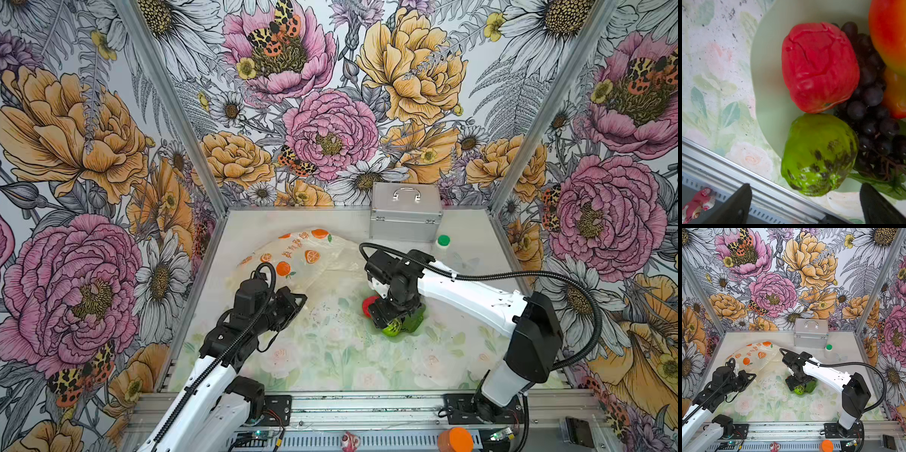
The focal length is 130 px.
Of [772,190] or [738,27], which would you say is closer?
[738,27]

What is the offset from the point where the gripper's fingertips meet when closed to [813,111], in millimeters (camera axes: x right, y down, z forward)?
(9, -56, 17)

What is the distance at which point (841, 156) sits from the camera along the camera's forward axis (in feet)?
0.29

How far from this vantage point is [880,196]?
0.07 meters

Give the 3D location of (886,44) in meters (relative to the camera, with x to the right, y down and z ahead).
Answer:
(0.069, -0.047, 0.089)

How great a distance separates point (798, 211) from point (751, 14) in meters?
0.35

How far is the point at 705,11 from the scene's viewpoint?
0.560ft

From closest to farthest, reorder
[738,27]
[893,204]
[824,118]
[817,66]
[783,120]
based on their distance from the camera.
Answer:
[817,66], [824,118], [783,120], [738,27], [893,204]

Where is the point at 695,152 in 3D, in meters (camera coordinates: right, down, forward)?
(-0.192, 0.075, 0.263)

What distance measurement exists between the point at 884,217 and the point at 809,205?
0.827 ft

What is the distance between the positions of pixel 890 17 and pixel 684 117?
302mm

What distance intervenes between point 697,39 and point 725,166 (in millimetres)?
209

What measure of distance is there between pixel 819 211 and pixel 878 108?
0.26m

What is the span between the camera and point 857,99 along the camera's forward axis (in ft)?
0.39

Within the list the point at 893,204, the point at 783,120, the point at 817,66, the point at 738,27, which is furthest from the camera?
the point at 893,204

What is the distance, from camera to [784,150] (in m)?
0.10

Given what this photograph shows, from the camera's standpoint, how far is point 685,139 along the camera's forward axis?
10.04 inches

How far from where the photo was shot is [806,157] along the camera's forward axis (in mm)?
88

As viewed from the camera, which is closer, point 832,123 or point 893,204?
point 832,123

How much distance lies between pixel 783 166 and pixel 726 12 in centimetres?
18.1

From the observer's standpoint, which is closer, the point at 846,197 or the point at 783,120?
the point at 783,120

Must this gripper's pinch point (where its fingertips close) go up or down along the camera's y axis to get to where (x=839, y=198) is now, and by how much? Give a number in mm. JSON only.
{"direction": "down", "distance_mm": 127}

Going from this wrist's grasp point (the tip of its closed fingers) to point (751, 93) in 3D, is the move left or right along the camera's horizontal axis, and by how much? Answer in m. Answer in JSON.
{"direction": "left", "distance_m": 0.071}

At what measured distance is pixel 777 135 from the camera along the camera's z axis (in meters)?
0.15

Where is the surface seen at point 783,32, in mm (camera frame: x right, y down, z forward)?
(-8, -63, 111)

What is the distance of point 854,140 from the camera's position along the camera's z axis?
3.82 inches

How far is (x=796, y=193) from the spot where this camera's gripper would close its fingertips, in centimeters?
19.9
